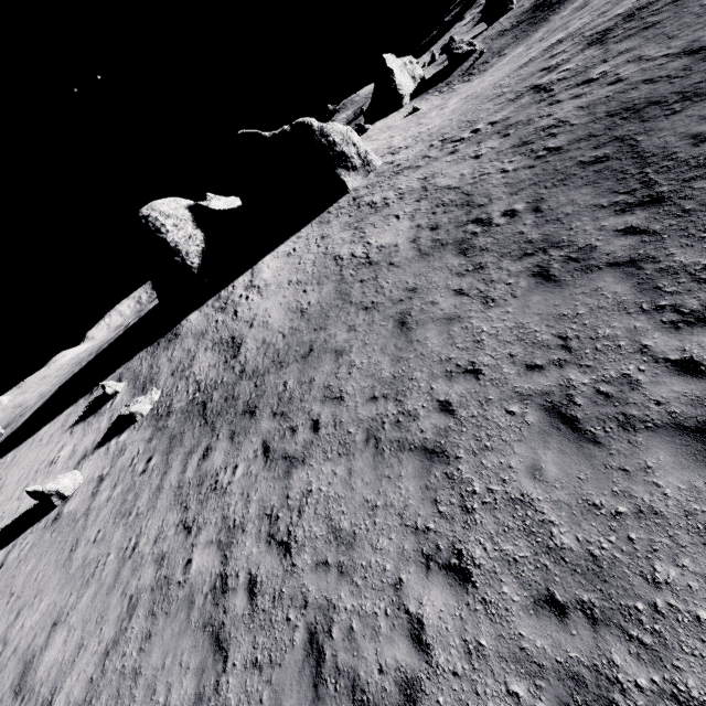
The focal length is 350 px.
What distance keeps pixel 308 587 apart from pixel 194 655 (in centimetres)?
297

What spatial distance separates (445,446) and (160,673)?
25.4ft

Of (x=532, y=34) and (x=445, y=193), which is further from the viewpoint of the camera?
(x=532, y=34)

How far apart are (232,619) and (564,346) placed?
8914mm

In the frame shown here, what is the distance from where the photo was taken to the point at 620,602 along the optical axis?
4.24m

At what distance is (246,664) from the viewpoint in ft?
21.6

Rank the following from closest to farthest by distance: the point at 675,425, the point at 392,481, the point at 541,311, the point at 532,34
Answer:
the point at 675,425
the point at 392,481
the point at 541,311
the point at 532,34

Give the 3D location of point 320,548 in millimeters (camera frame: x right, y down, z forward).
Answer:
(-682, 4106, 7402)

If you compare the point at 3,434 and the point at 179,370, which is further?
the point at 3,434

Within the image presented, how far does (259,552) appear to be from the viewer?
8.29 metres

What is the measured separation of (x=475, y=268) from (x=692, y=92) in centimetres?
764

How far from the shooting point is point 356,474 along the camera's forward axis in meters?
8.19

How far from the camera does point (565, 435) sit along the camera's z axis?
19.5 feet

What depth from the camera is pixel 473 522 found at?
5.91 meters

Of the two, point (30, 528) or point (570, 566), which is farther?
point (30, 528)

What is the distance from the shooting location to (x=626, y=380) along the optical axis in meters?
5.95

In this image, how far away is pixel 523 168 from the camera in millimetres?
13383

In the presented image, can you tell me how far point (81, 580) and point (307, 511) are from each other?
29.8 feet

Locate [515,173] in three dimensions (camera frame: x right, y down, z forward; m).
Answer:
(6.21, -6.84, 13.48)

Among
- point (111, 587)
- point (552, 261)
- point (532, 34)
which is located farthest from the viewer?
point (532, 34)

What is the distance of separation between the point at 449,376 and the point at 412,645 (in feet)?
17.0

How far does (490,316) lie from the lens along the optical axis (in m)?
9.05

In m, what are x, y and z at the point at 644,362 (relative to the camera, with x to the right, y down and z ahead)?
(4.91, 0.16, 5.95)
